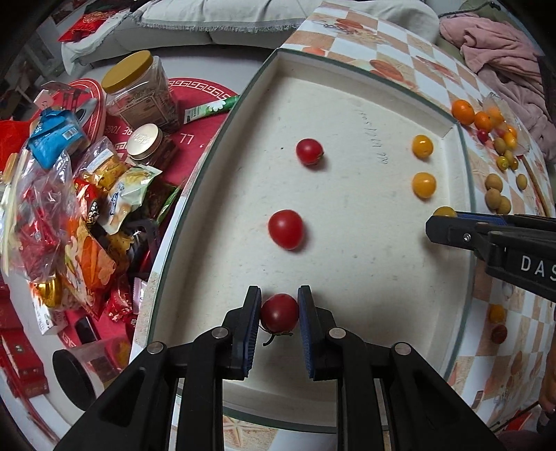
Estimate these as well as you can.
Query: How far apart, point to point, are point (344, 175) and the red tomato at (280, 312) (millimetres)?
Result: 112 mm.
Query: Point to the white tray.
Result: (348, 278)
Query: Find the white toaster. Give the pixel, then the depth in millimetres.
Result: Not in frame.
